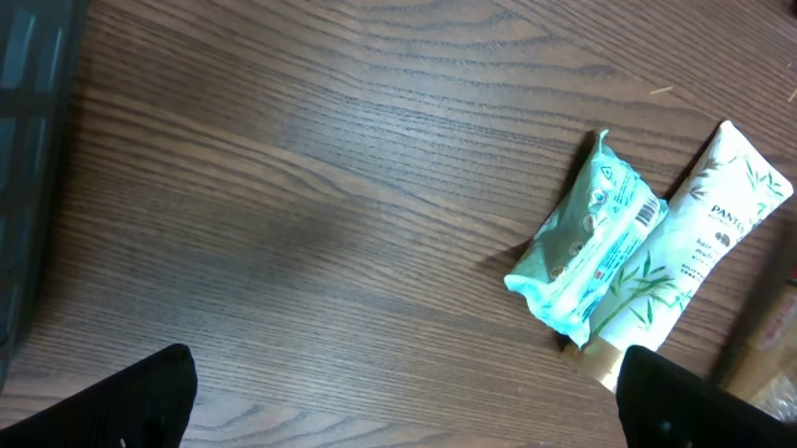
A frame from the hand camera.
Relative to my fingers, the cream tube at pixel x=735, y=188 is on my right.
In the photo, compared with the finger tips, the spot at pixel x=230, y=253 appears higher.
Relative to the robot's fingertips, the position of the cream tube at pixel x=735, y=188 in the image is higher.
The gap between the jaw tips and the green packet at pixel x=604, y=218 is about 21.6cm.
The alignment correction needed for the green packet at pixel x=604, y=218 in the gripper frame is 13.3cm to the right and 3.9cm down.
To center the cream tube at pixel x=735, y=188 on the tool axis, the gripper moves 24.3cm to the right and 3.1cm down.
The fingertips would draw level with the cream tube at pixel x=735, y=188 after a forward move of 20.2cm.
